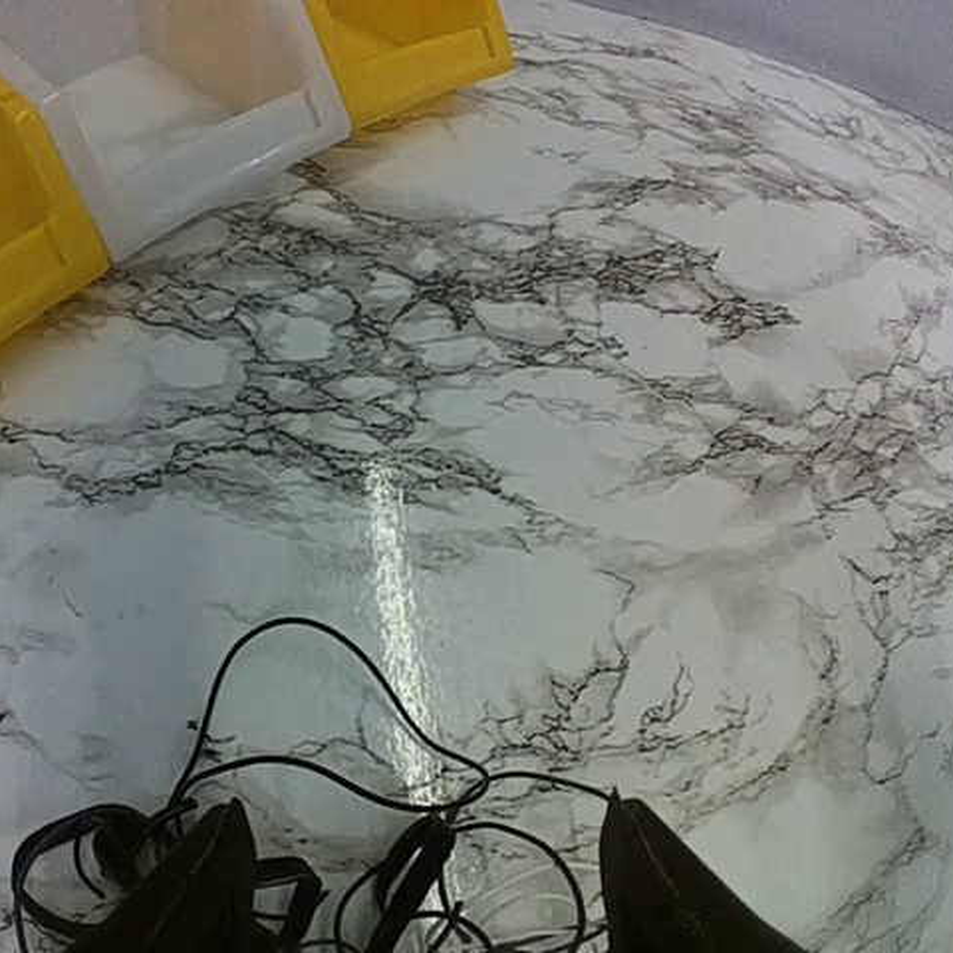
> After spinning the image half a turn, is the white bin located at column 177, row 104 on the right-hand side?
Yes.
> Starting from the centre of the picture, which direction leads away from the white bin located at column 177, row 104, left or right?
Right.
